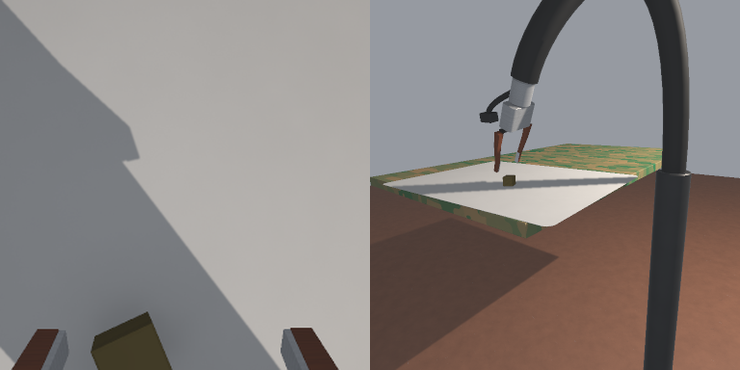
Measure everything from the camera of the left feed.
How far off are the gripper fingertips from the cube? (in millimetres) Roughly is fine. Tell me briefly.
About 30 millimetres from the cube.
